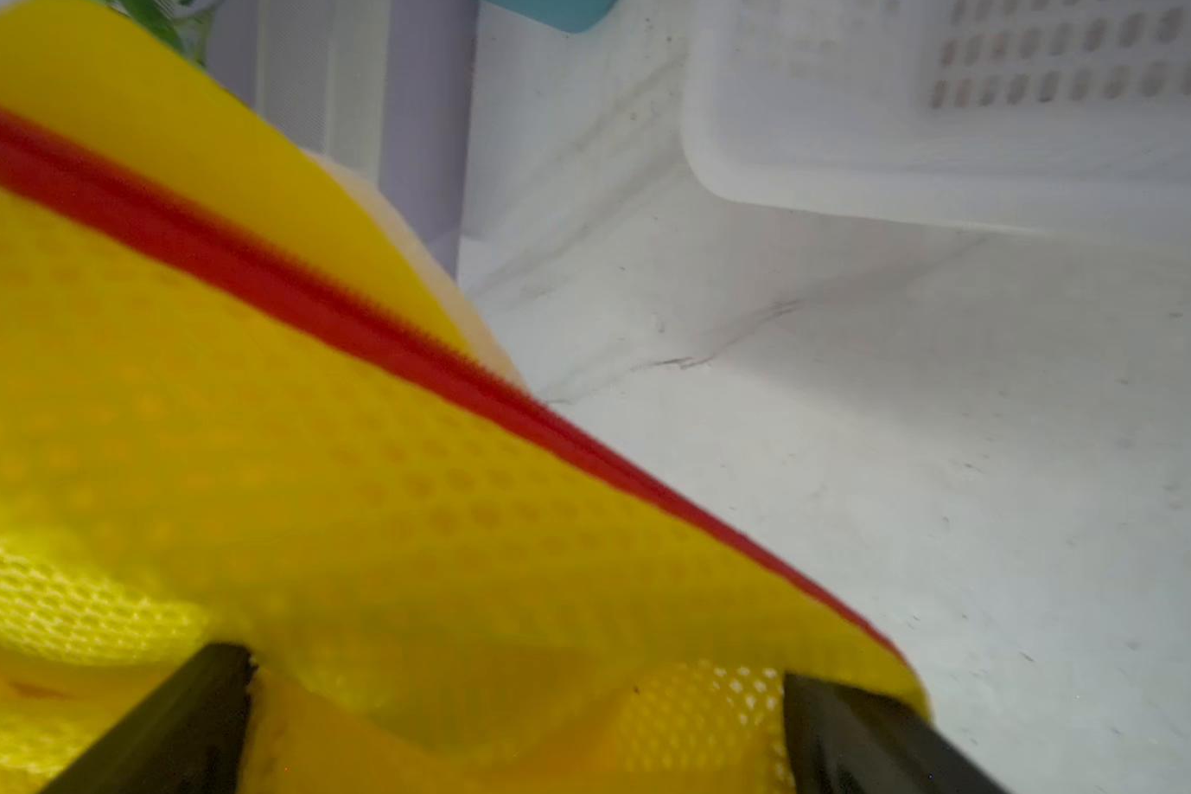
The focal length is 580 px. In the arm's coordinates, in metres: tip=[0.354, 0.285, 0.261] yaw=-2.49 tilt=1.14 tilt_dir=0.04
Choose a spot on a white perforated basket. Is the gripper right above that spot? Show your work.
White perforated basket: pixel (1036, 10)
Going straight down, the gripper lands at: (1094, 520)
Gap right in the image ≈ -0.002 m
Gap up in the image ≈ 0.182 m
Image right, in the arm's axes = (cos(yaw), sin(yaw)) = (cos(-2.49), sin(-2.49)) = (-0.795, -0.606)
Image up, in the arm's axes = (-sin(yaw), cos(yaw)) = (0.606, -0.795)
Move = gap right · image right + gap up · image up = -0.002 · (-0.795, -0.606) + 0.182 · (0.606, -0.795) = (0.112, -0.143) m
Goal = tip + move = (0.354, 0.285) + (0.112, -0.143) = (0.466, 0.142) m
Distance to move = √(0.112² + (-0.143)²) = 0.182 m
Lined up (within 0.02 m)? 0.182 ≥ 0.02, so no
